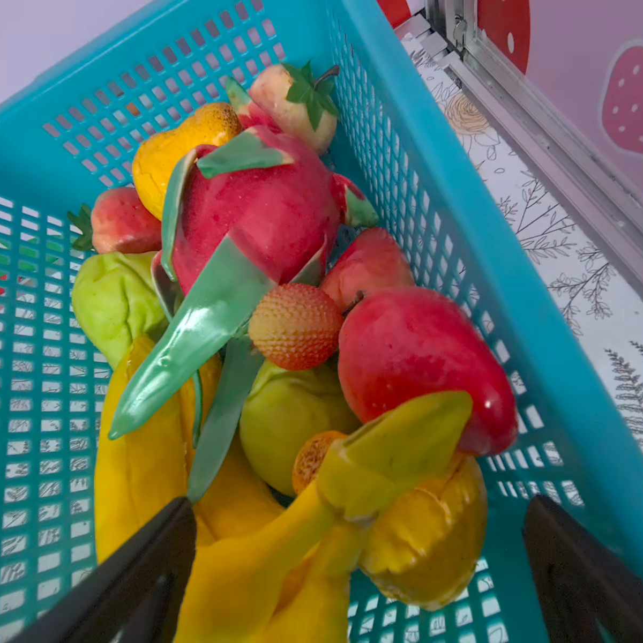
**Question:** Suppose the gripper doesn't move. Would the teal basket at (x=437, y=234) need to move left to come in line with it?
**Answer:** yes

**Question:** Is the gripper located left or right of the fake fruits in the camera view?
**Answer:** right

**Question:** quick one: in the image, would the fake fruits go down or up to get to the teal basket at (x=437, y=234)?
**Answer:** up

